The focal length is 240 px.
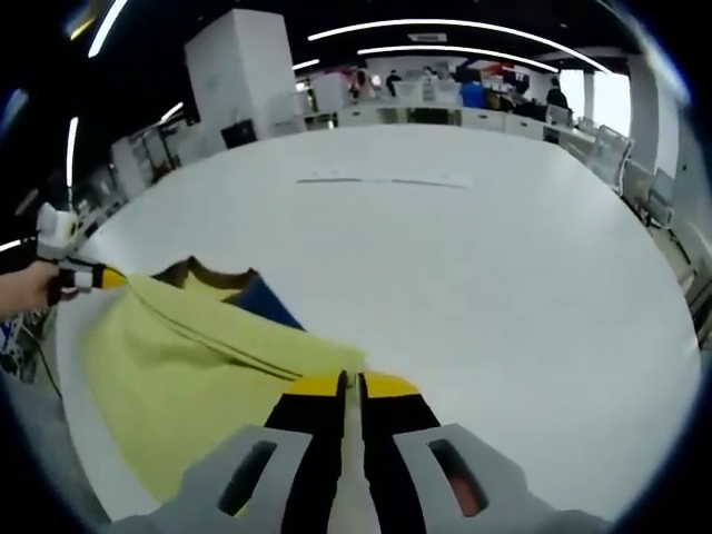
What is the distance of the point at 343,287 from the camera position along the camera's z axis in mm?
193

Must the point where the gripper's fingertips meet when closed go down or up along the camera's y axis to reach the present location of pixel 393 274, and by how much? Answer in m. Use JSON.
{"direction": "up", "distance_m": 0.050}

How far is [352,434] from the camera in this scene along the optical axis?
0.106m

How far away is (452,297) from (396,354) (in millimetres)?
63

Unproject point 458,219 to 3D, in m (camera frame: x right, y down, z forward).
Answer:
(0.120, -0.055, 0.243)

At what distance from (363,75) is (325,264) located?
4.710 metres

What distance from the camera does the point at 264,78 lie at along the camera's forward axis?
2045 mm

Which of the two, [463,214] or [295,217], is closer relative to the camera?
[463,214]

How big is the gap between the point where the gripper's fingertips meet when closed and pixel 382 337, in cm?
2.8

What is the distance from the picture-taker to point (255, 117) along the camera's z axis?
7.115ft

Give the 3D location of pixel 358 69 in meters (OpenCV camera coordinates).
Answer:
(0.125, -3.692, 3.235)

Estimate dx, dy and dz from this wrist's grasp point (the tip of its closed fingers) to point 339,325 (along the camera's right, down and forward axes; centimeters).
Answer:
(-2.0, -1.4, 3.8)

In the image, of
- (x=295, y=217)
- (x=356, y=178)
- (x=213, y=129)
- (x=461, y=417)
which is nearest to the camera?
(x=461, y=417)

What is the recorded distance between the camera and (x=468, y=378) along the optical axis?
0.119m

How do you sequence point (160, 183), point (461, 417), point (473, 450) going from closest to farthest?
point (473, 450) → point (461, 417) → point (160, 183)

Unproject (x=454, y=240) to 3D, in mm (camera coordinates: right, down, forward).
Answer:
(101, -27, 217)

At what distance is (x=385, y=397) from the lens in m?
0.082

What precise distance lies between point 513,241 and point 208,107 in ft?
11.674

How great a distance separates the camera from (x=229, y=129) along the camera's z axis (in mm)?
1875

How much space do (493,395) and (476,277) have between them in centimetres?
10.0

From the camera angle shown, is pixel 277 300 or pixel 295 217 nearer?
pixel 277 300

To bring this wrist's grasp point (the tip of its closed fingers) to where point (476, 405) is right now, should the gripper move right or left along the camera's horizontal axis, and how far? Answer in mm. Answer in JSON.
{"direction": "right", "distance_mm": 60}

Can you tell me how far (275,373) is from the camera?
0.133 metres

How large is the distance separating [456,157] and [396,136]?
26.1 centimetres

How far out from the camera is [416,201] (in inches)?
11.23

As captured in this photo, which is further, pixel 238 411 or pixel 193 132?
pixel 193 132

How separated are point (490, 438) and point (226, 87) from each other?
336.0 centimetres
